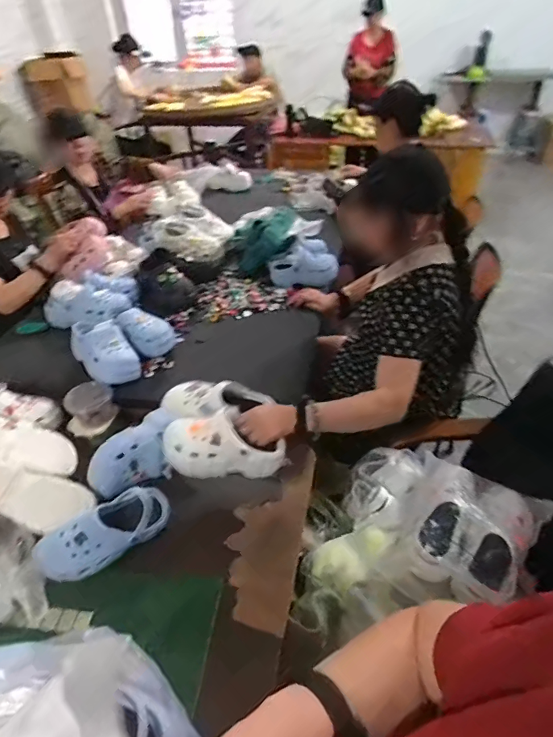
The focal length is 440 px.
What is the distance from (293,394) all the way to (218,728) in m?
0.98

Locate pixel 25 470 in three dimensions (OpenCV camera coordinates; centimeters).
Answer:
(-57.4, 23.2, 101.4)

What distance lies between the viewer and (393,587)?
93.8 cm

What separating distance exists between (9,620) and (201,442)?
50.2 centimetres

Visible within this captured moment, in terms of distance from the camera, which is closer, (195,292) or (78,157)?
(195,292)

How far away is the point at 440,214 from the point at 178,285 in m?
0.90

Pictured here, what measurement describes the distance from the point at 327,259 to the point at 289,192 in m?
1.12

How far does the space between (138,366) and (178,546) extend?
0.50 metres

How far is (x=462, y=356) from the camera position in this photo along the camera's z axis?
4.035 ft

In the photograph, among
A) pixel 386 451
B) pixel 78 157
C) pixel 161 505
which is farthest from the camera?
pixel 78 157

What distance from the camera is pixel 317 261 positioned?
1.72 metres

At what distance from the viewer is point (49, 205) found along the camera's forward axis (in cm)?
243.9

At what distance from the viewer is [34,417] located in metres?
1.25

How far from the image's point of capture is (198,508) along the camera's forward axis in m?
1.07

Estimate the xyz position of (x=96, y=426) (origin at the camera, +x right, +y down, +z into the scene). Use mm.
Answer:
(-481, 156, 1184)

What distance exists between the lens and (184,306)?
1.58m

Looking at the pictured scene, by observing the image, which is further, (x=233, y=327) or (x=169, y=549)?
(x=233, y=327)

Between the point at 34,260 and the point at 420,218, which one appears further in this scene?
the point at 34,260

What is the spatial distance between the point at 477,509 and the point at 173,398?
72.9 centimetres

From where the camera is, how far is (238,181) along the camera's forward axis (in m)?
2.73

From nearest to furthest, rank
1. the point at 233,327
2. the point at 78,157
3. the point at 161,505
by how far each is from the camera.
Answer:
the point at 161,505 → the point at 233,327 → the point at 78,157

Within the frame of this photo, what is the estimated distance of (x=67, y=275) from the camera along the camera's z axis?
5.267 feet

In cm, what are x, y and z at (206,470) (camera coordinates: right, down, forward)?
(-14.4, 21.0, 91.6)
